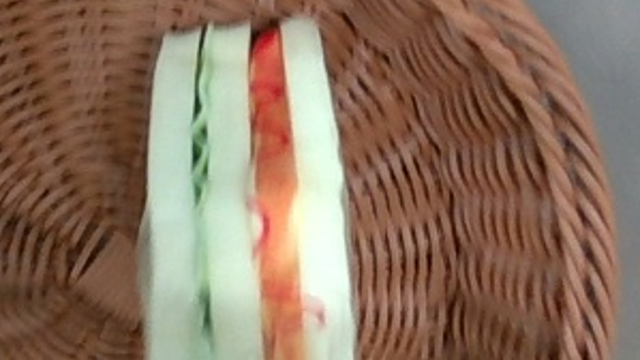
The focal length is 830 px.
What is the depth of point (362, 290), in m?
0.271
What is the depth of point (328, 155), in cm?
20.6
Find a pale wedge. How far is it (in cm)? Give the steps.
Position in the image: (245, 326)
Edge pixels: (145, 345), (357, 340)
Span in the image = √((357 − 145)² + (345 − 340)²) = 212 px
Actual span ≈ 5.1 cm
Distance = focal length × actual span / span in the image = 830 × 5.1 / 212 = 20.0 cm
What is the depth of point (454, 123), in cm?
24.5
